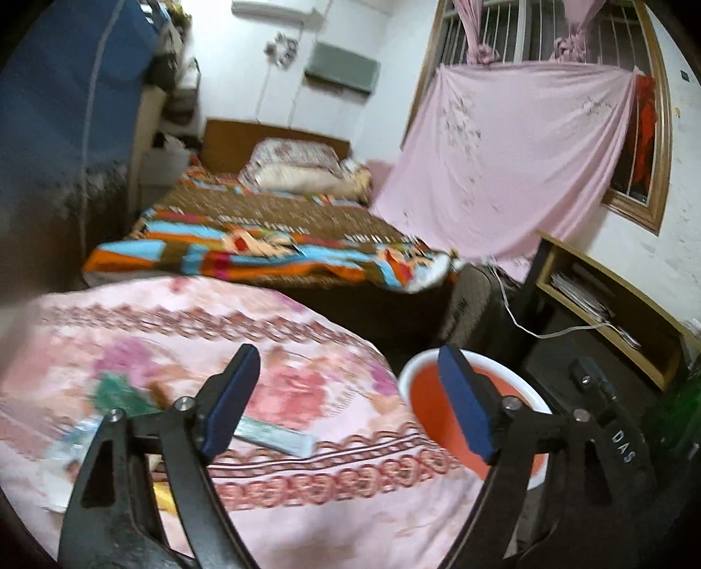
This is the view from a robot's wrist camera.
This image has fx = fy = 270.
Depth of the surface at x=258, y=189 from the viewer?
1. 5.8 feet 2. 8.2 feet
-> 1
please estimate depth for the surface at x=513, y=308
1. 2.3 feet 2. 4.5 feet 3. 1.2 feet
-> 1
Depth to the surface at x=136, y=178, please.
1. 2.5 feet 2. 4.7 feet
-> 2
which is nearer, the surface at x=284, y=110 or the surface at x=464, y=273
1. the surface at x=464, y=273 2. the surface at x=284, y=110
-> 1
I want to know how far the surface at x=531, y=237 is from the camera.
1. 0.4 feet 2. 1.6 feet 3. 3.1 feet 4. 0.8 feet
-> 3
